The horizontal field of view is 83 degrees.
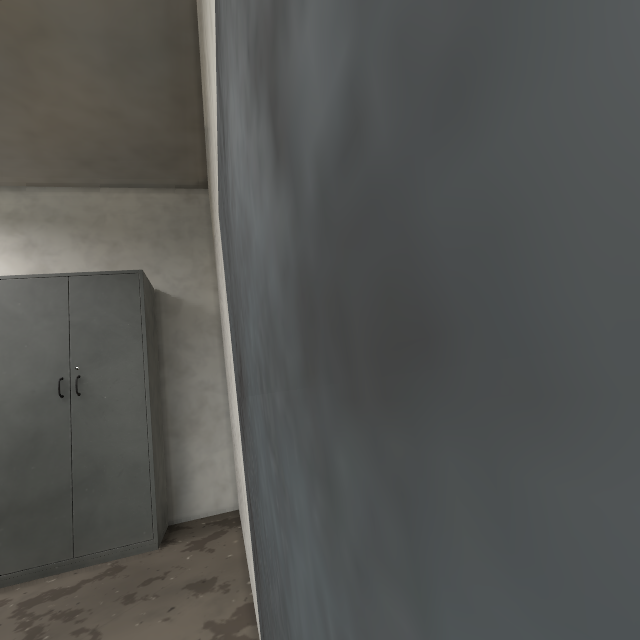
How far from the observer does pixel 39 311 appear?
2298 mm

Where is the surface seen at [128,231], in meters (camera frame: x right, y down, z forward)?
(-1.585, -0.732, 2.983)

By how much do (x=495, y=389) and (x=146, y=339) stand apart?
2.649 metres

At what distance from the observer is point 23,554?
6.642 ft

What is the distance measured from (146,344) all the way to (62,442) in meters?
0.738

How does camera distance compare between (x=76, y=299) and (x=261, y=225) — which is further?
(x=76, y=299)

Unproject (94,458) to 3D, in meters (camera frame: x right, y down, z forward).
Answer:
(-1.381, 0.848, 2.207)

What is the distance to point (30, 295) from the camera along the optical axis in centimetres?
230.4

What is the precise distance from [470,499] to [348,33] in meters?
0.138

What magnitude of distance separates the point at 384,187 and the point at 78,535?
9.131 feet

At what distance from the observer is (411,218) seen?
0.296 ft

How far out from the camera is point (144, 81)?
2.096 m

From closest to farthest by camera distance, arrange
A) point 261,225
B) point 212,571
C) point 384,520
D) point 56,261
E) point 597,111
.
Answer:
point 597,111 → point 384,520 → point 261,225 → point 212,571 → point 56,261

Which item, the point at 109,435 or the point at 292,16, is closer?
the point at 292,16

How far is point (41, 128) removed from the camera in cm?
232.0

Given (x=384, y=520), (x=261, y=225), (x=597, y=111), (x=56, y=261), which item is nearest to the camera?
(x=597, y=111)

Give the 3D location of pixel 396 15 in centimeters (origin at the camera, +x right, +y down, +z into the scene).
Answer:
(1.9, -7.5, 8.9)

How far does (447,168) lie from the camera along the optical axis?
7.5 centimetres

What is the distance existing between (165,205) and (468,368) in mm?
3473

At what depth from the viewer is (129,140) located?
253.1 centimetres

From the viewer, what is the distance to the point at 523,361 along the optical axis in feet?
0.200

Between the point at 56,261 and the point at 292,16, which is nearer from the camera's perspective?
the point at 292,16

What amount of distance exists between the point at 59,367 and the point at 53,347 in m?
0.134
